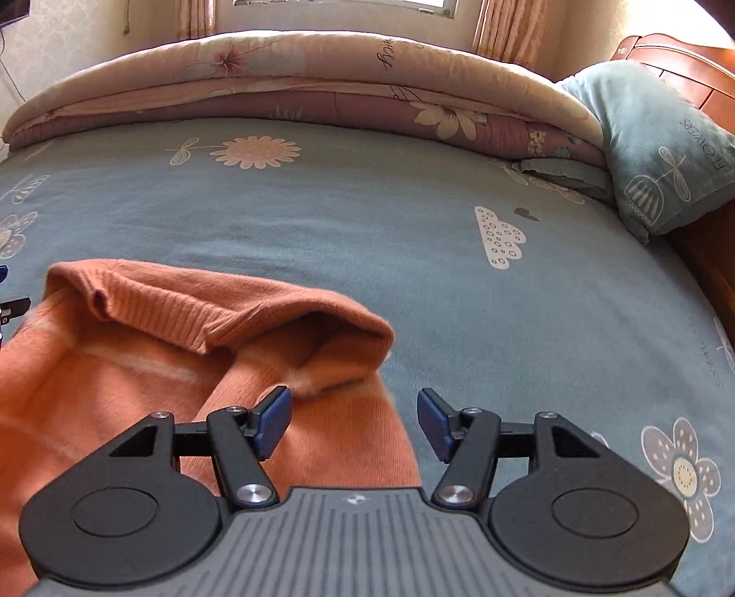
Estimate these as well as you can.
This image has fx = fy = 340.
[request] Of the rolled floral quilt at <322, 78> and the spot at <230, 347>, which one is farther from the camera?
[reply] the rolled floral quilt at <322, 78>
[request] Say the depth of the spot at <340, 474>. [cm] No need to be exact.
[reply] 16 centimetres
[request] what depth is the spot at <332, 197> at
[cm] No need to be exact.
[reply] 42 centimetres
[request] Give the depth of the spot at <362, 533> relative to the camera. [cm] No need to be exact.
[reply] 5 centimetres
